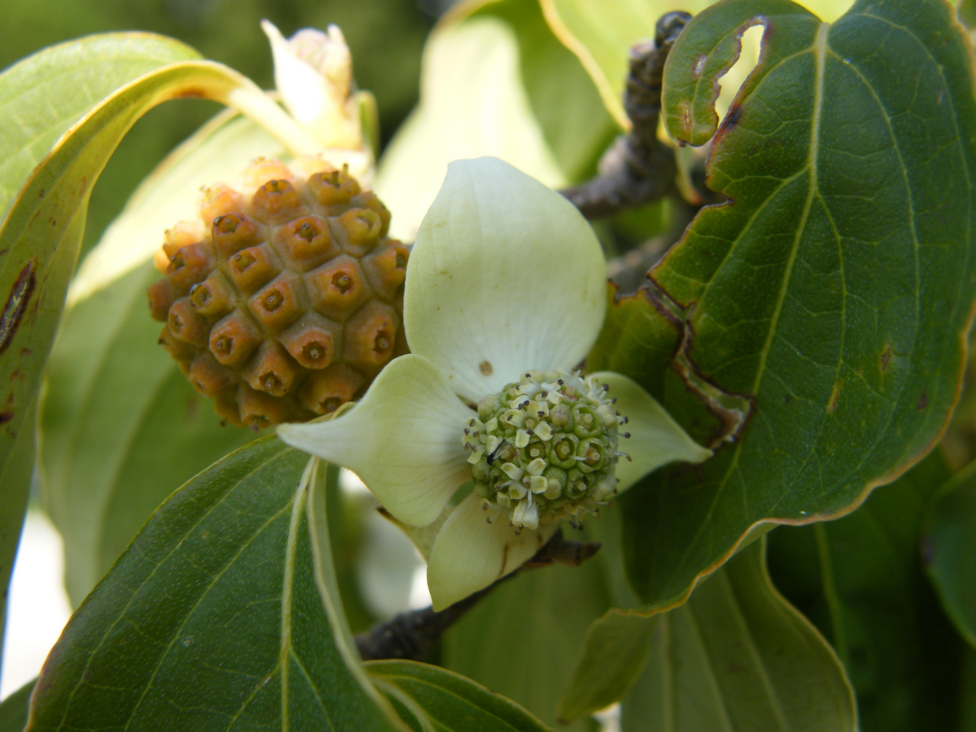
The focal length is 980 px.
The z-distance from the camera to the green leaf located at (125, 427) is 3.7in.
